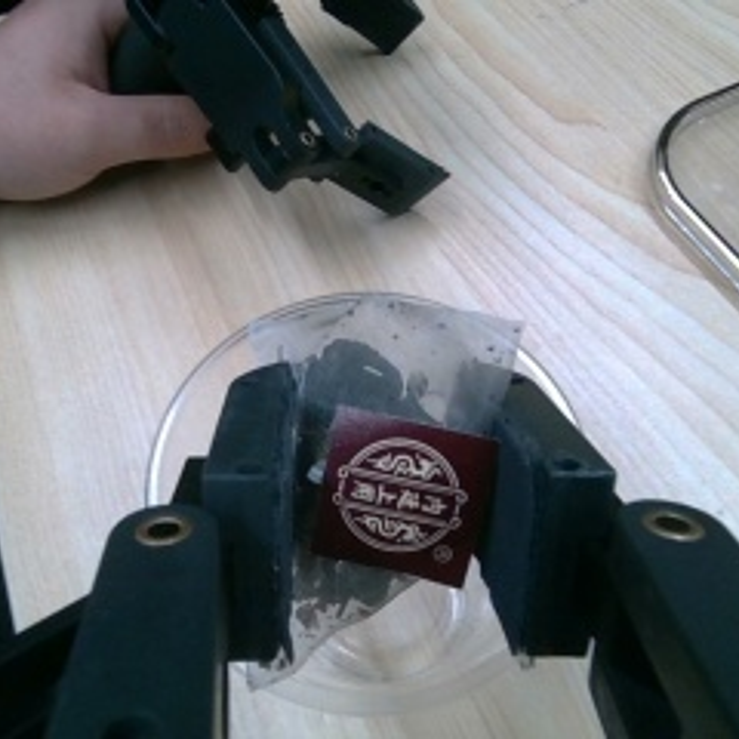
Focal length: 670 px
Operator: how wide is the maroon label, more than 0.8 centimetres?
Robot: Yes.
Operator: What's the range from the camera to the maroon label? (in cm)
Robot: Depth: 8.6 centimetres.
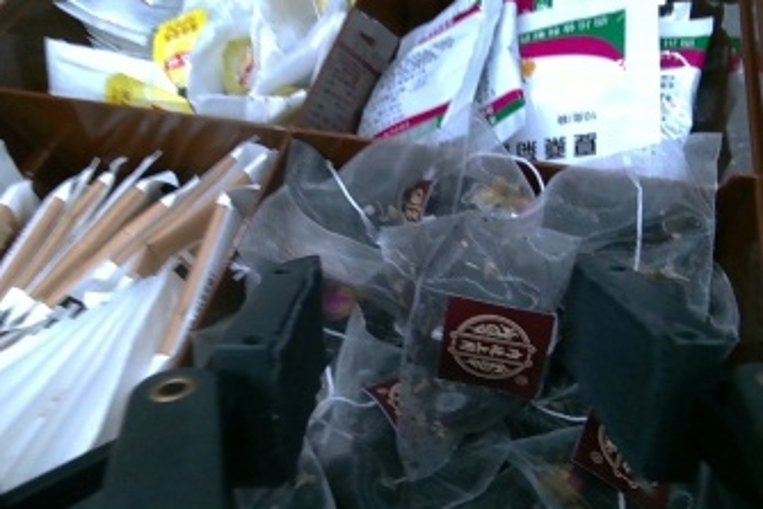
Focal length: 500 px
Operator: What's the range from the camera to the maroon label at pixel column 496, row 338? (in cm)
Robot: Depth: 9.6 centimetres.
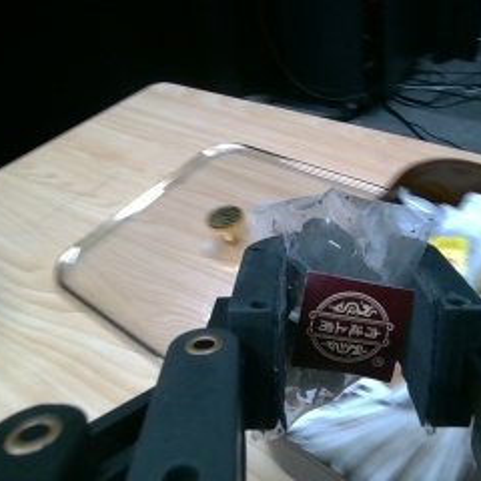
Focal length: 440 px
Operator: What's the range from the camera to the maroon label? (in cm)
Robot: Depth: 8.7 centimetres.
